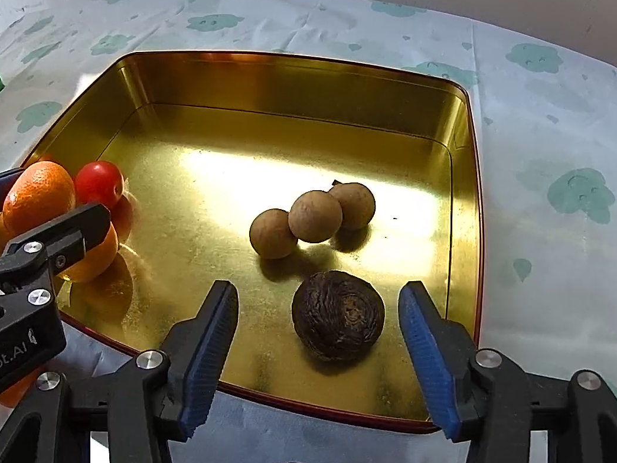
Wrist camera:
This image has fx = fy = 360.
Looking at the dark wrinkled fruit seen at x=338, y=315, how wide is it? -> That'd be about 3.8 cm.
